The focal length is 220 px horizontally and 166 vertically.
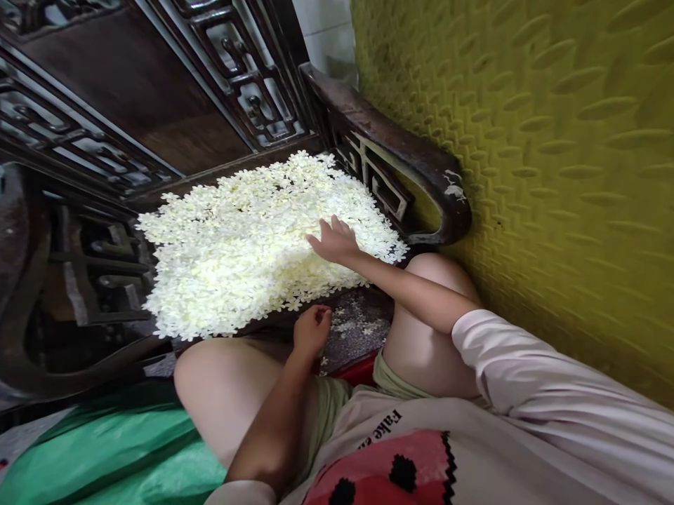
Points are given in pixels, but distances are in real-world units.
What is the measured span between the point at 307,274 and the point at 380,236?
198mm

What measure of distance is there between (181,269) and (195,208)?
0.816ft

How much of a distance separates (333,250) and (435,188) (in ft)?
0.641

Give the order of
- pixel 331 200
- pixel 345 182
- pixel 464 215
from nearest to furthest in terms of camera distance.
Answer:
pixel 464 215 → pixel 331 200 → pixel 345 182

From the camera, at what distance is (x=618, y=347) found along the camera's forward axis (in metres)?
0.178

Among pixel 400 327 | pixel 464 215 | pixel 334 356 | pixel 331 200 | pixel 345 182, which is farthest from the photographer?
pixel 334 356

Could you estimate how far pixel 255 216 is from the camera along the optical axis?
20.59 inches

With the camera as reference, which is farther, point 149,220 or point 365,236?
point 149,220

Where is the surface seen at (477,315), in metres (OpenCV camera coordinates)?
(0.169, 0.100, 0.252)

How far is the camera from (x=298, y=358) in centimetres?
36.2

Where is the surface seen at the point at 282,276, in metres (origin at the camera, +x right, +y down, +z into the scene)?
(-0.104, 0.060, 0.433)

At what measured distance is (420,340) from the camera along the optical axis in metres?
0.340

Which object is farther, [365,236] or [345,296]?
[345,296]

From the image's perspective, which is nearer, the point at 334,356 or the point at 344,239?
the point at 344,239

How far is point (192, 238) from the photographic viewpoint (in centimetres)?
56.4

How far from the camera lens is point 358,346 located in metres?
0.762

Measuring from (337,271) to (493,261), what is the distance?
0.276 m

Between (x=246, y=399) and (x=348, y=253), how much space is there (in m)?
0.318

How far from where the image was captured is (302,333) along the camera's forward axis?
15.82 inches

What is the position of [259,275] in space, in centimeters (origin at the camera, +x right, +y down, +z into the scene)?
(-13.4, 5.3, 40.0)

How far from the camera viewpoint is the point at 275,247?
0.408 meters

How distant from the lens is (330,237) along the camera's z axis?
1.314 ft

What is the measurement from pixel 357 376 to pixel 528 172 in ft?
1.681
